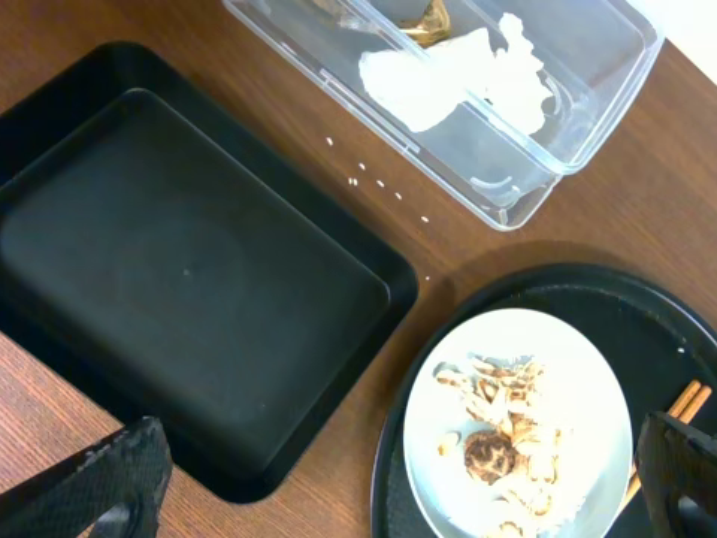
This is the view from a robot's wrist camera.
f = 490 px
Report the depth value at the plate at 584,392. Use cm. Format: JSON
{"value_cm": 36.5}
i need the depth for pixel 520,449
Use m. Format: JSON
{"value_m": 0.347}
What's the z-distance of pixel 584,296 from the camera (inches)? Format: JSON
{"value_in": 15.8}
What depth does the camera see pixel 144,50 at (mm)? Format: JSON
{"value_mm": 349}
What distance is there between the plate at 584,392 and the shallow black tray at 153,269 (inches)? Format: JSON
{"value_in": 13.0}
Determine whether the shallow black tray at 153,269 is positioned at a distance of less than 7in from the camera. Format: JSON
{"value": false}
